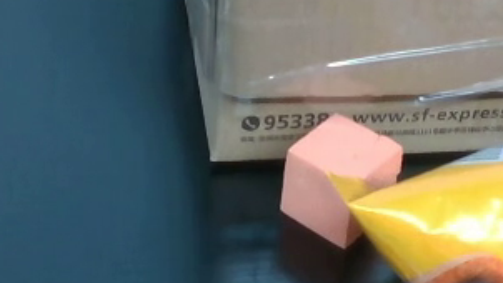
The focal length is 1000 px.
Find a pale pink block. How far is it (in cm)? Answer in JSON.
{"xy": [340, 145], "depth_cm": 42.4}
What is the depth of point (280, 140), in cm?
45.7
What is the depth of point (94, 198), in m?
0.45
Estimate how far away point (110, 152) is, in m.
0.47
